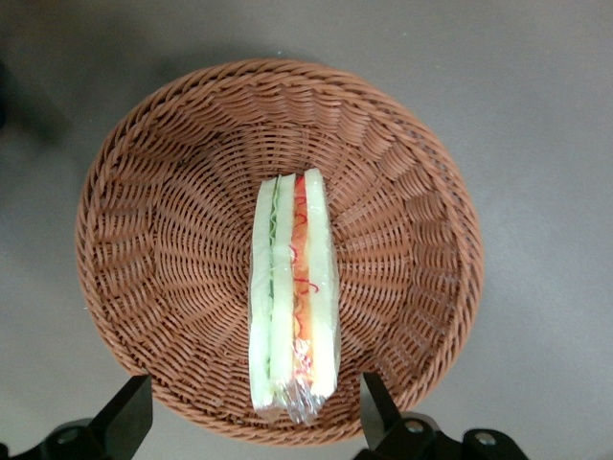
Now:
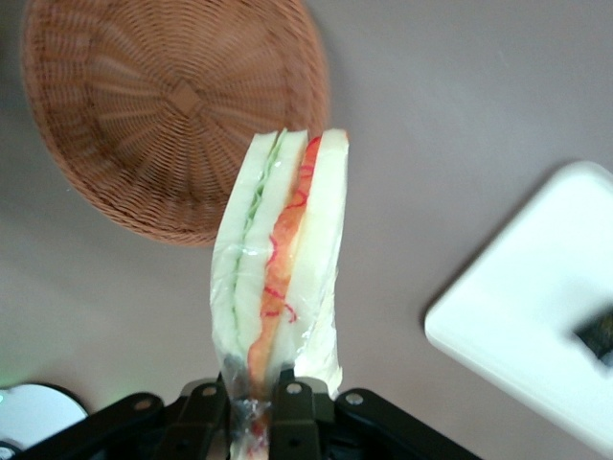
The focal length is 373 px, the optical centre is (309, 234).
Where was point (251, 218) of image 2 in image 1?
moved
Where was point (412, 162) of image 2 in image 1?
[521, 392]
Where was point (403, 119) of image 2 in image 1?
[528, 346]
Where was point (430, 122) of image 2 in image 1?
[558, 358]
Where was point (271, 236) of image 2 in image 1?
moved
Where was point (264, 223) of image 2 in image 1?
moved
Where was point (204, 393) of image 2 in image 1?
on the gripper
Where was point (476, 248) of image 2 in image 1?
out of view
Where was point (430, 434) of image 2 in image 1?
on the gripper
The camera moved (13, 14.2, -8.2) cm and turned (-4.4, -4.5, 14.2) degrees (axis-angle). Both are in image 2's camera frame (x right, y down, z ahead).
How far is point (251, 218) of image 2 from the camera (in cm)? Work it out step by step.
In image 1: it moved, so can't triangulate
Depth by eye ≈ 16.8 cm
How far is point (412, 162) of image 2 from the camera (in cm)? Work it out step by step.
In image 1: (521, 392)
Lens distortion: small
Corrected for the turn = (521, 392) rotated by (4.4, 4.5, -14.2) degrees = (586, 306)
Disparity in x = 586 − 412 = 174 px
Pixels from centre = 586 − 309 = 277 px
Depth = (focal length × move right − pixels from centre × move ahead) / disparity = (373 × 13 − 277 × (-8.2)) / 174 = (4849 − (-2271.4)) / 174 = 7120.4 / 174 = 40.9 cm
